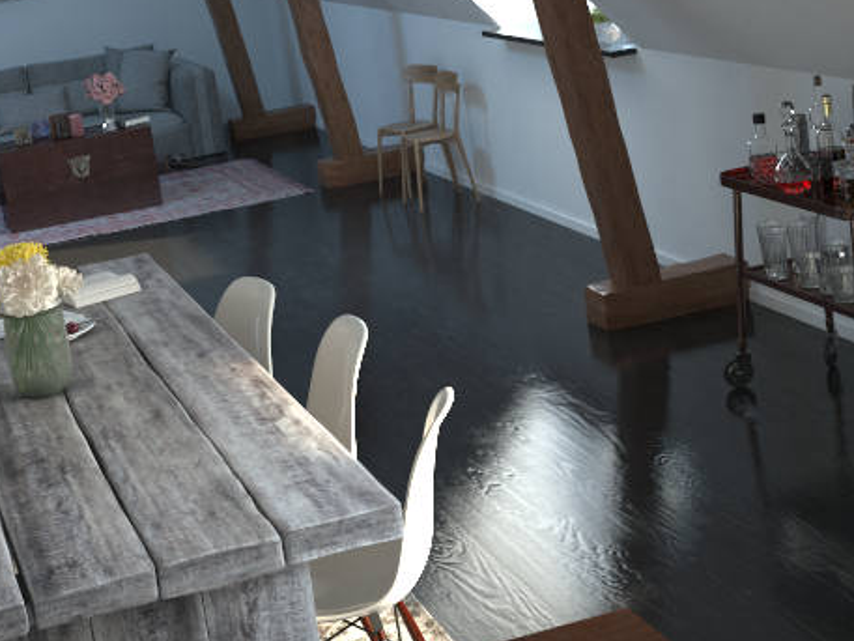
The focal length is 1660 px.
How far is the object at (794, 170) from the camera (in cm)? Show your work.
Edge pixels: (746, 167), (815, 174)
True size ≈ 22.0 cm
Size in pixels = √((815 - 746)² + (174 - 167)²) = 69 px
Distance = focal length × true size / size in pixels = 1660 × 22.0 / 69 = 529.3 cm
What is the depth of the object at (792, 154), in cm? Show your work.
Edge pixels: (792, 103), (784, 192)
True size ≈ 27.5 cm
Size in pixels = √((792 - 784)² + (192 - 103)²) = 89 px
Distance = focal length × true size / size in pixels = 1660 × 27.5 / 89 = 512.9 cm
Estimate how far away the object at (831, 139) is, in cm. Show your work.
Edge pixels: (821, 94), (833, 192)
True size ≈ 30.2 cm
Size in pixels = √((833 - 821)² + (192 - 94)²) = 99 px
Distance = focal length × true size / size in pixels = 1660 × 30.2 / 99 = 506.4 cm
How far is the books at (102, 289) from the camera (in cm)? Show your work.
Edge pixels: (71, 302), (140, 285)
True size ≈ 20.7 cm
Size in pixels = √((140 - 71)² + (302 - 285)²) = 71 px
Distance = focal length × true size / size in pixels = 1660 × 20.7 / 71 = 484.0 cm
